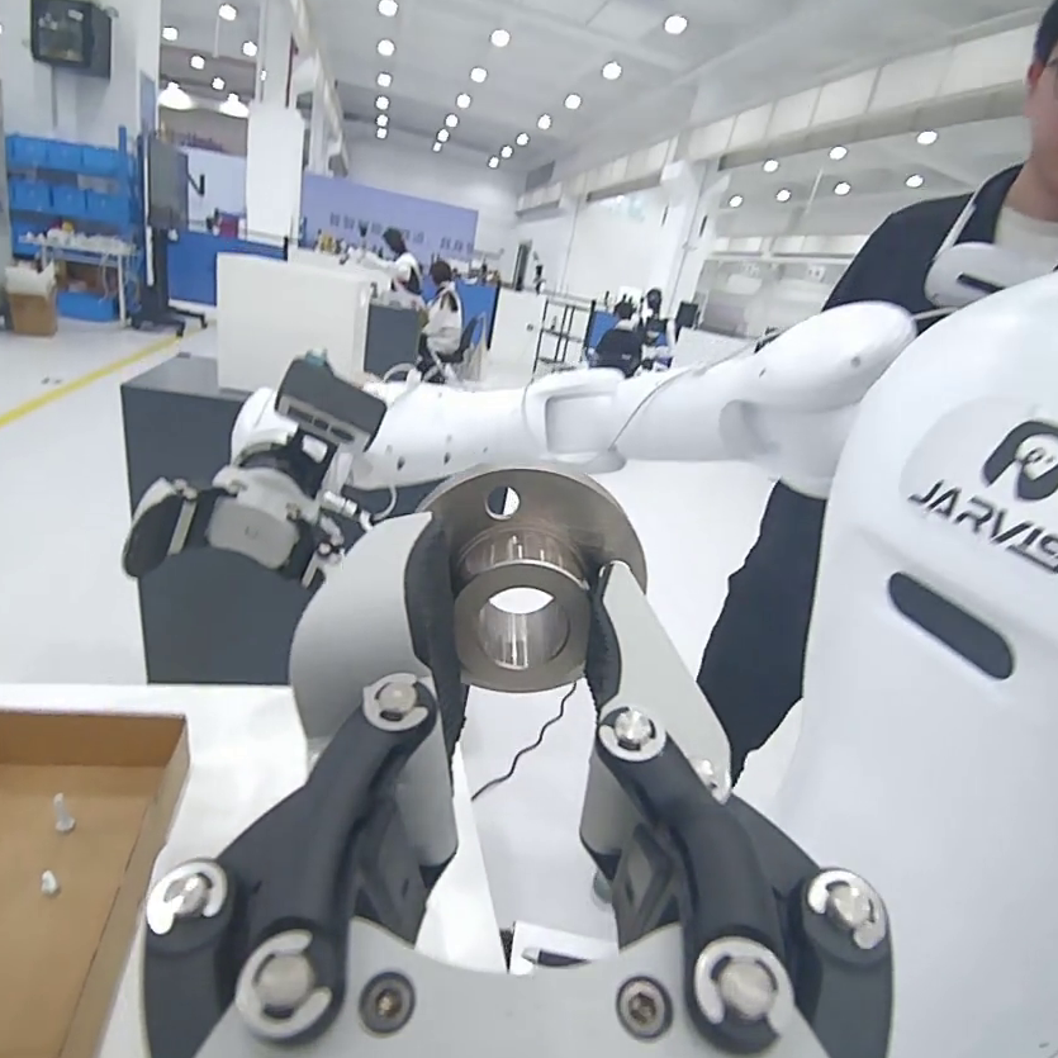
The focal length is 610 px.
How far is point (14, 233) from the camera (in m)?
4.884
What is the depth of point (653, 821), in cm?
7.8
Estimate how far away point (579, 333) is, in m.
5.792
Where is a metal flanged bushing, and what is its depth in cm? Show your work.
Pixel: (532, 539)
Endpoints: (516, 468), (570, 682)
Size in pixels = √((570 − 516)² + (682 − 468)²) = 221 px
Physical size ≈ 4.9 cm
Distance from the camera = focal length × physical size ÷ size in pixels = 610 × 4.9 ÷ 221 = 13.5 cm
